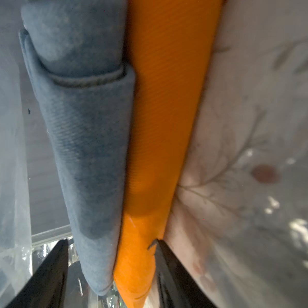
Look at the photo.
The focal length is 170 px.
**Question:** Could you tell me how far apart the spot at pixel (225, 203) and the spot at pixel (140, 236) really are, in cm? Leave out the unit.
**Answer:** 4.8

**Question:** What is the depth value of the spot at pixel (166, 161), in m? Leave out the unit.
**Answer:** 0.073

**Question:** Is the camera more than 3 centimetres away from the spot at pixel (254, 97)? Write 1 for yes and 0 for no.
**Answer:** 1

